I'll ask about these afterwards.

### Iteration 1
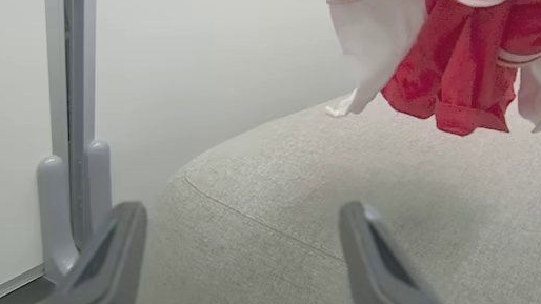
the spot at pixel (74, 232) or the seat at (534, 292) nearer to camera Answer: the seat at (534, 292)
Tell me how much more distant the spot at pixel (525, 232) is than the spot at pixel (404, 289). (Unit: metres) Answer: 0.308 m
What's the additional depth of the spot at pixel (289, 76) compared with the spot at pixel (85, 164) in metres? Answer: 0.418 m
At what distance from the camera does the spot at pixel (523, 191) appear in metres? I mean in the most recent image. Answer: 0.436 m

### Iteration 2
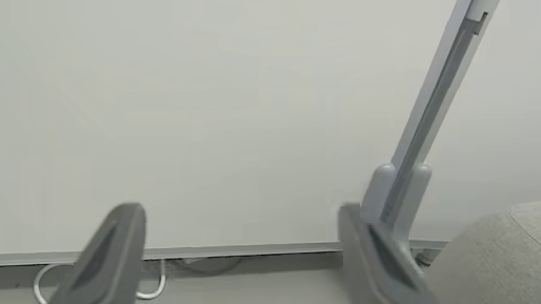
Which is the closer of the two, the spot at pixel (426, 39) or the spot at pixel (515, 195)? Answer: the spot at pixel (426, 39)
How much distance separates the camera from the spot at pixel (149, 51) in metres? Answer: 0.620 m
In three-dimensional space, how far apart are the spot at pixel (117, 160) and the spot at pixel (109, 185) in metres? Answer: 0.040 m
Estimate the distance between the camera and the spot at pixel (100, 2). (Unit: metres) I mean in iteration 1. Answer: 0.661 m
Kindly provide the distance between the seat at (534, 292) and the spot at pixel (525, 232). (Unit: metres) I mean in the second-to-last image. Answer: 0.062 m
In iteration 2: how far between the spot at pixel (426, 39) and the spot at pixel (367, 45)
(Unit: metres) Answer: 0.098 m
